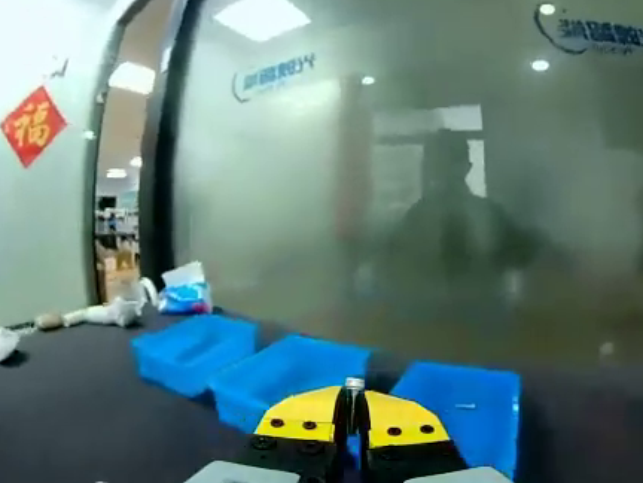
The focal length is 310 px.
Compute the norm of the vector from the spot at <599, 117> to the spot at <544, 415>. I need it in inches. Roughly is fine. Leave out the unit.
16
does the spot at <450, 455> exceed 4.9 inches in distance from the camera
no
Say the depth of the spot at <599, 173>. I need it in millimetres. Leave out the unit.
297
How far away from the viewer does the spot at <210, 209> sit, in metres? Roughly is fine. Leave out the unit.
0.73
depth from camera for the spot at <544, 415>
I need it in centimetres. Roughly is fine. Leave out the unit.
24
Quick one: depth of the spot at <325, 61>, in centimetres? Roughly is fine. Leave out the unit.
53
